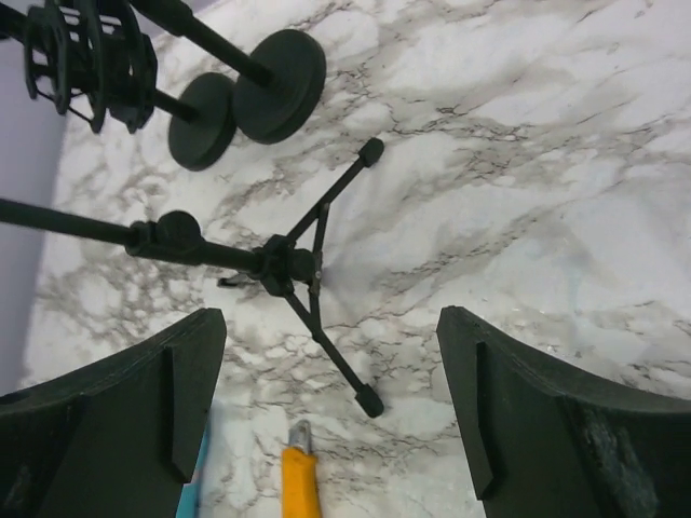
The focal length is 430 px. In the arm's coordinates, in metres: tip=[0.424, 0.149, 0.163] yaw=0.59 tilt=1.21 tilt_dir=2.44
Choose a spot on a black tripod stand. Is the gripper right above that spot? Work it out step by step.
Black tripod stand: at (171, 240)
Going straight down, the gripper lands at: (477, 338)
Error right in the image ≈ -0.095 m
Error up in the image ≈ 0.045 m
Image right, in the arm's axes = (cos(yaw), sin(yaw)) = (cos(0.59), sin(0.59)) = (0.831, 0.556)
Image up, in the arm's axes = (-sin(yaw), cos(yaw)) = (-0.556, 0.831)
Move = error right * image right + error up * image up = -0.095 * (0.831, 0.556) + 0.045 * (-0.556, 0.831) = (-0.104, -0.015) m
Target = tip + move = (0.424, 0.149) + (-0.104, -0.015) = (0.320, 0.134) m
Distance to move = sqrt((-0.104)^2 + (-0.015)^2) = 0.105 m
Lined up (within 0.02 m)? 0.105 >= 0.02, so no
